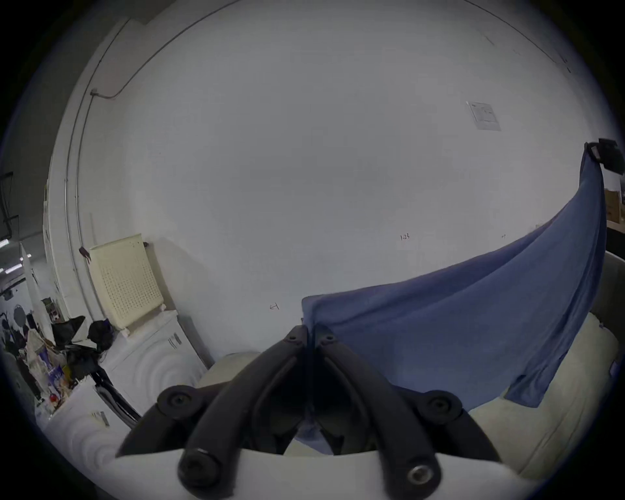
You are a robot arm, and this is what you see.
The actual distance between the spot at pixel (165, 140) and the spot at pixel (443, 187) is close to 147 cm.
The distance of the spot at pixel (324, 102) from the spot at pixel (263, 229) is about 61 cm.
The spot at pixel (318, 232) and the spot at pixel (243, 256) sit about 36 cm from each other.
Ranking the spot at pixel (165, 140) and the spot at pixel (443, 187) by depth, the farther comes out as the spot at pixel (165, 140).
